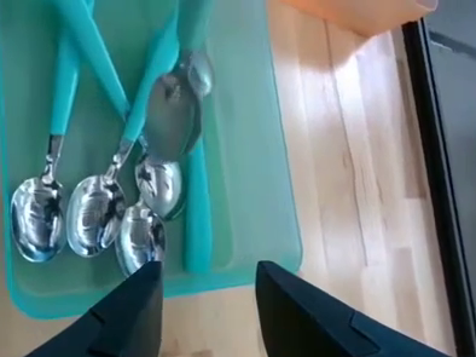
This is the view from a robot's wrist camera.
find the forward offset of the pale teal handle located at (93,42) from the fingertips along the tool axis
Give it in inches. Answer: Moving straight along its axis, the tool tip reaches the level of the pale teal handle located at (93,42) after 7.6 inches.
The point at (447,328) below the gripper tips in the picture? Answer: Yes.
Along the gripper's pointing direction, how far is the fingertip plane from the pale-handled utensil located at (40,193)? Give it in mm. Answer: Depth-wise, along the approach, the pale-handled utensil located at (40,193) lies in front of the fingers by 131 millimetres.
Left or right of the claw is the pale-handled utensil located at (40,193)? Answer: Relative to the end effector, the pale-handled utensil located at (40,193) falls on the left.
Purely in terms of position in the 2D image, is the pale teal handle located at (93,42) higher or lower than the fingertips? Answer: In the 2D image, the pale teal handle located at (93,42) appears higher than the fingertips.
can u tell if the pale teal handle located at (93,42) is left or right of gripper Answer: To bring the tool in line with the pale teal handle located at (93,42), nudge it left.
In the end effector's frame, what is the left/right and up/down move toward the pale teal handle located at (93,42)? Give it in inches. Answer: To line the gripper up with the pale teal handle located at (93,42) in its own frame, it should move 2.8 inches left and 2.9 inches up.
